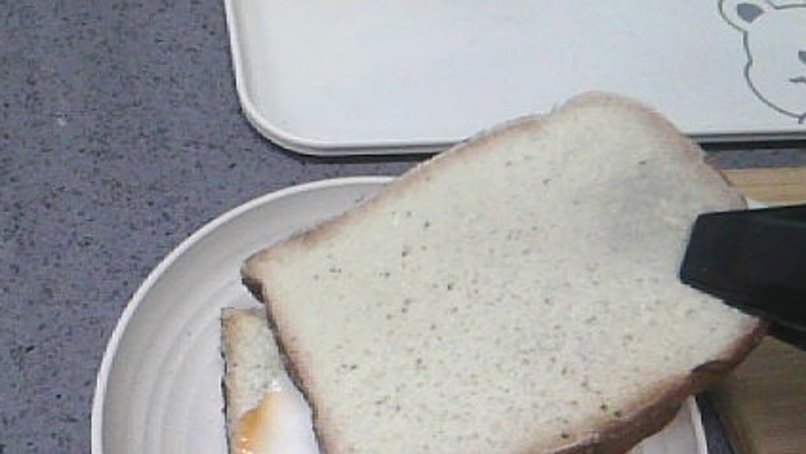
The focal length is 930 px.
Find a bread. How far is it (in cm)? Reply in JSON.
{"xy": [490, 327], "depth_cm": 26.0}
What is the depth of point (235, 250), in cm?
33.8
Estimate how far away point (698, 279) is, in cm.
25.9
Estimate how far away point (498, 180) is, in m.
0.28
